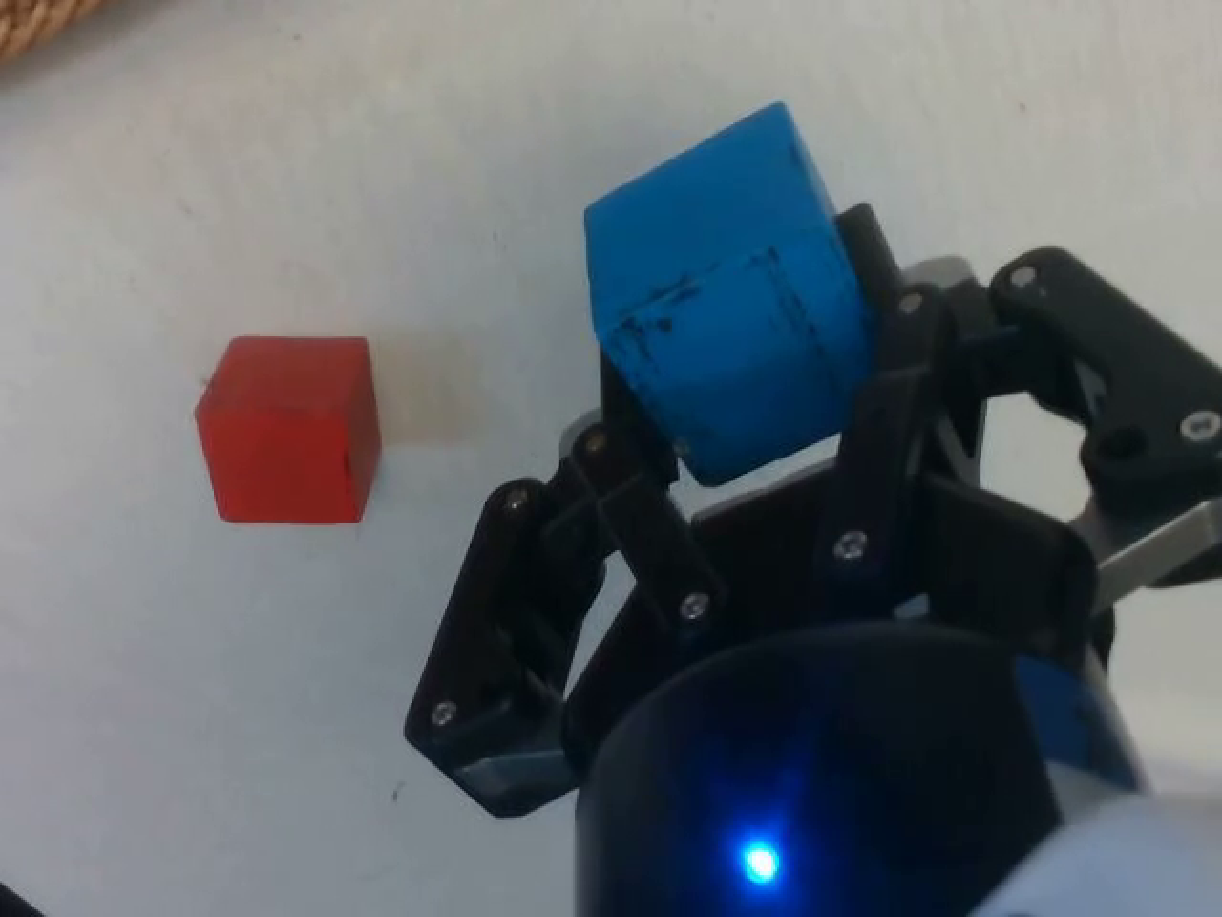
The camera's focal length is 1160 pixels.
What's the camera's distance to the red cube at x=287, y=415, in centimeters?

38.3 cm

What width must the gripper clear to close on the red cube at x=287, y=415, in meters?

0.065 m

